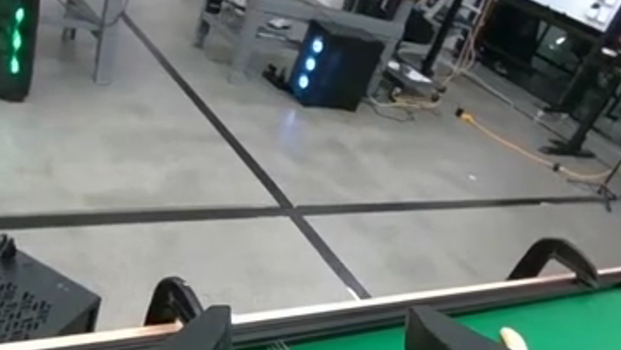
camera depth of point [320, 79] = 330 centimeters
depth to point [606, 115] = 485 centimeters
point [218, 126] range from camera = 276 centimeters
